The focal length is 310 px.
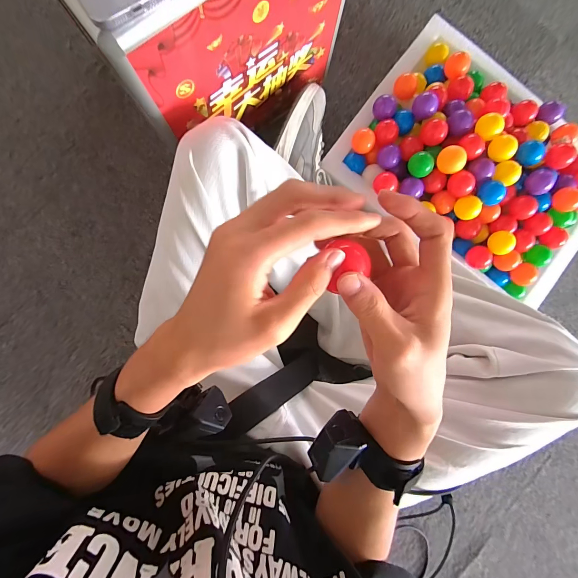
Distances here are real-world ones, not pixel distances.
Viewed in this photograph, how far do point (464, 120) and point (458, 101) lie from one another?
50mm

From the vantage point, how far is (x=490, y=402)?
35.9 cm

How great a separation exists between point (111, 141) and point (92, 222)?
150 millimetres

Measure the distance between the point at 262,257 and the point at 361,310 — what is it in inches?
2.75

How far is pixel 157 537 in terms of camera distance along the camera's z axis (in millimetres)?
240

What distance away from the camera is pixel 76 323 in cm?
52.8

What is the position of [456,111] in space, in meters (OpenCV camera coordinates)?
(0.259, -0.275, 0.477)

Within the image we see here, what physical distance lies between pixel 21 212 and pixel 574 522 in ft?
3.830

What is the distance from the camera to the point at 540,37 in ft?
1.999

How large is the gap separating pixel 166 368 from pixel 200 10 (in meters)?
0.317

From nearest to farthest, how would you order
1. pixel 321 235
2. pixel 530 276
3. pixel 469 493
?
pixel 321 235 → pixel 530 276 → pixel 469 493

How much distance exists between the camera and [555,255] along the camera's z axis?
20.85 inches

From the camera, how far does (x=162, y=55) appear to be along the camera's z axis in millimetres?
296

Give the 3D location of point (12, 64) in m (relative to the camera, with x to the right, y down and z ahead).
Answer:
(-0.478, -0.389, 0.534)

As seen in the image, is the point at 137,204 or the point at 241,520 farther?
the point at 137,204

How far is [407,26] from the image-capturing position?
58.4 centimetres

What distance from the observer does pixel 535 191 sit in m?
0.483

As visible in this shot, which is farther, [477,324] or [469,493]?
[469,493]

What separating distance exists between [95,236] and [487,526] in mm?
892

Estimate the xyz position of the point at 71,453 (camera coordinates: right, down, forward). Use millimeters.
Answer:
(-174, 132, 247)

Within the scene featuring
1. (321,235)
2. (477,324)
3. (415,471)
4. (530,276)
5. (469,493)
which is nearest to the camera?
(321,235)

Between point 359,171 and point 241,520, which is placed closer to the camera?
point 241,520

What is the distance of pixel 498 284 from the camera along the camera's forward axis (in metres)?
0.533
